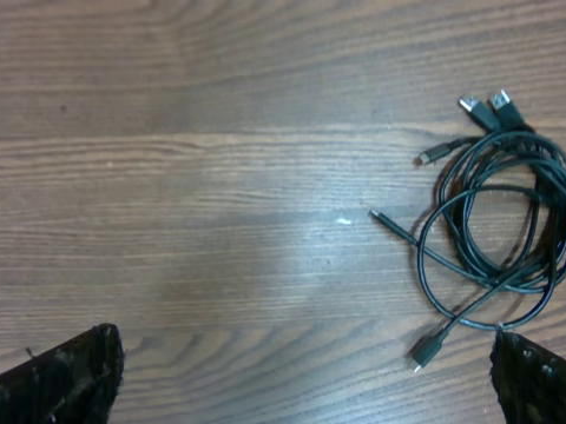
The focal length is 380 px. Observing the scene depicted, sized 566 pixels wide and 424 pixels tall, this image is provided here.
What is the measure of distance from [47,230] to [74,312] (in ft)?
0.228

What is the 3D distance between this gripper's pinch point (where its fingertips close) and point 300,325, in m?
0.224

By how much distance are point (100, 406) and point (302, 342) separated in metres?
0.237

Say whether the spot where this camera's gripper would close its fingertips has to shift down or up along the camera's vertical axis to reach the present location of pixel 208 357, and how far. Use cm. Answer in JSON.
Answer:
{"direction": "down", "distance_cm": 8.2}

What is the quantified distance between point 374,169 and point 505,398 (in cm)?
25.2

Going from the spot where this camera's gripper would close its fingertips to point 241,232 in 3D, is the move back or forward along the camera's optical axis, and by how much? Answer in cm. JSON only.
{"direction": "forward", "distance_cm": 22.4}

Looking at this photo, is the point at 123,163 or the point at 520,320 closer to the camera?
the point at 520,320

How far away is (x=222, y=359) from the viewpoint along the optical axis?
12.19 inches

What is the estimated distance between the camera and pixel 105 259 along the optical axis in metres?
0.318

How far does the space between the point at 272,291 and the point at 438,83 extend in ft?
0.762

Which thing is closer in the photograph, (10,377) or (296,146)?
(10,377)

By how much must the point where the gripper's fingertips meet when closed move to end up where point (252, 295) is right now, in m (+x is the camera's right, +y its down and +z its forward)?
(-0.031, 0.034, 0.219)

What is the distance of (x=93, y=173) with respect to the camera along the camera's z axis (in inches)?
12.78

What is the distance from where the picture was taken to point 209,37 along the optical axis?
0.335 metres

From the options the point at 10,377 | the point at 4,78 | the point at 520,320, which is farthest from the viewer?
the point at 4,78

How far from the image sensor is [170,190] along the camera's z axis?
1.059ft

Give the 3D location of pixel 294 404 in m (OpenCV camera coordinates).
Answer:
(0.009, 0.154, 0.305)

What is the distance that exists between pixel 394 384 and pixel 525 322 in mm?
115

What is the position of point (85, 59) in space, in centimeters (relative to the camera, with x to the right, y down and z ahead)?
(-16.5, -12.8, 33.4)

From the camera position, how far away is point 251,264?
316 millimetres

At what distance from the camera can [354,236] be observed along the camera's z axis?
1.042ft

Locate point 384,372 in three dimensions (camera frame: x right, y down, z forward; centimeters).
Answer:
(8.4, 13.2, 30.7)

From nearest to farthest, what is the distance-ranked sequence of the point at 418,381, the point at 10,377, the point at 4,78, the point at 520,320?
the point at 10,377 → the point at 520,320 → the point at 418,381 → the point at 4,78

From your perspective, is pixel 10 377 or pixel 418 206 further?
pixel 418 206

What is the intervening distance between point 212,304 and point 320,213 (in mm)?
114

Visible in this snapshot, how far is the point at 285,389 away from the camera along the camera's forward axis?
307 millimetres

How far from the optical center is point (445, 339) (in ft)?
1.013
